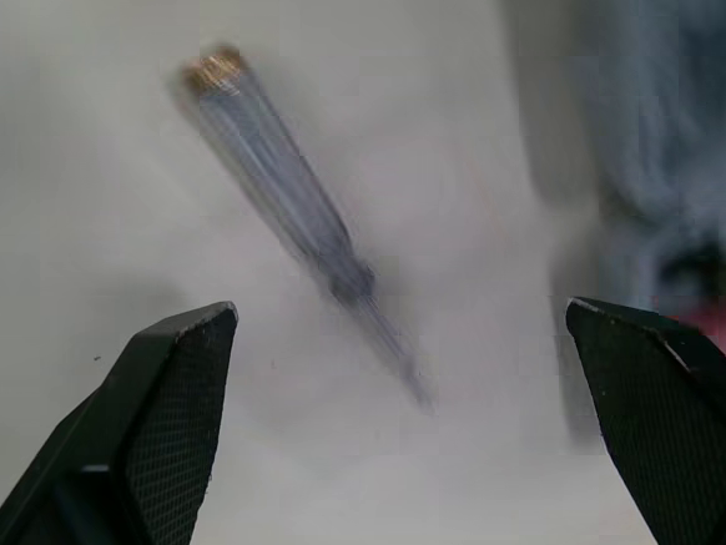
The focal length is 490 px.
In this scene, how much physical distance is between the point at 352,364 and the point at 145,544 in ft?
0.270

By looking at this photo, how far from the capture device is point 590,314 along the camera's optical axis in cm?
9.4

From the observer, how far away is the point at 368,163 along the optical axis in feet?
0.373

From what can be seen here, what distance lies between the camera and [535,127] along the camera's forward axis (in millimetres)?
119

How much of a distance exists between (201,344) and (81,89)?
5.6 centimetres

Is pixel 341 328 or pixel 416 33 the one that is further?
pixel 341 328

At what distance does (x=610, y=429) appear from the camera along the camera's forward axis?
0.283 ft

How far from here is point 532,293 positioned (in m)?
0.145

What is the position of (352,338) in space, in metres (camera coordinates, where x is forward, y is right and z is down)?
(0.135, -0.003, 0.018)

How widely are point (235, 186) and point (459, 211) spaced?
56 mm

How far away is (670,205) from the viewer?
0.132 m

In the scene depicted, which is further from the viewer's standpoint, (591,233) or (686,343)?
(591,233)

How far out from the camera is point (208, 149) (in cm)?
10.4

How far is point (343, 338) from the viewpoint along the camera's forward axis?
0.134 m

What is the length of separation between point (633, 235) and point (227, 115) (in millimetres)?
114

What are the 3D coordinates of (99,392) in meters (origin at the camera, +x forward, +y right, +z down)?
(0.063, -0.034, 0.016)

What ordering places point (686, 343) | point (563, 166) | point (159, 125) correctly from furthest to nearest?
1. point (563, 166)
2. point (159, 125)
3. point (686, 343)

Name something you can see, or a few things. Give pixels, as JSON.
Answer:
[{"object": "clear-handled screwdriver", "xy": [290, 213]}]
